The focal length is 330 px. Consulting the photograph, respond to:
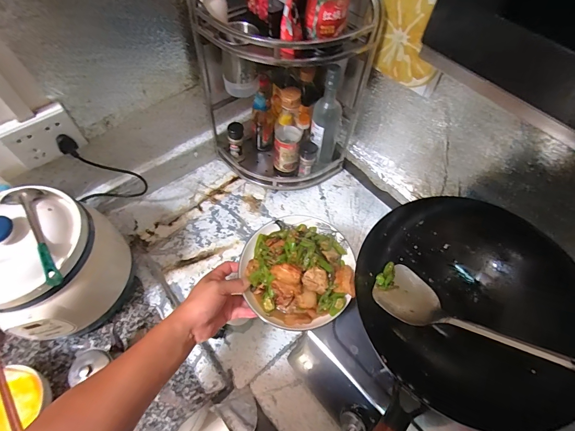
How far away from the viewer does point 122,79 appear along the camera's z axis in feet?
1.964

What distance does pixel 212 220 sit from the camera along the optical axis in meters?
0.785

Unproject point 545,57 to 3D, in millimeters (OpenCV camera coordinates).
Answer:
(528, -324, 669)

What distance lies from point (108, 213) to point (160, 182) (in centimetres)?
13.7

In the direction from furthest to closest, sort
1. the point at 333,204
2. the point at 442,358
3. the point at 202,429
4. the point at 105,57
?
the point at 202,429, the point at 333,204, the point at 105,57, the point at 442,358

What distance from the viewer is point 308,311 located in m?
0.492

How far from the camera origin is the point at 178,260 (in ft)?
2.404

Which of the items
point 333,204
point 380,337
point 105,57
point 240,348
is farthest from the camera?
point 333,204

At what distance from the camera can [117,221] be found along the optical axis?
75.4cm

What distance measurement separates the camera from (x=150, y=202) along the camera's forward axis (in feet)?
2.591

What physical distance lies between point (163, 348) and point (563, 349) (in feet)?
1.552

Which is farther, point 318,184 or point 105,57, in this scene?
point 318,184

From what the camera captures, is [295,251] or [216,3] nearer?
[295,251]

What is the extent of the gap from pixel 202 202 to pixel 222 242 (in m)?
0.125

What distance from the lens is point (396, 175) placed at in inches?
29.93

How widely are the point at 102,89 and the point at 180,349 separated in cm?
47.5

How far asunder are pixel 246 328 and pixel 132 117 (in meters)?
0.483

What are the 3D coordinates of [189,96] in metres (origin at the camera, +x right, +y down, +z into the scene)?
(-0.212, -0.259, 0.709)

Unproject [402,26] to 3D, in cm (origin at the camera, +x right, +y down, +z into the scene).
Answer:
(19.3, -31.8, 55.2)

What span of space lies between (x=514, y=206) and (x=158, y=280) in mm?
697

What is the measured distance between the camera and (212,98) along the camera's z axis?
2.376 ft

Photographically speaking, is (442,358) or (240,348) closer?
(442,358)

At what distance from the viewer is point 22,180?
23.39 inches
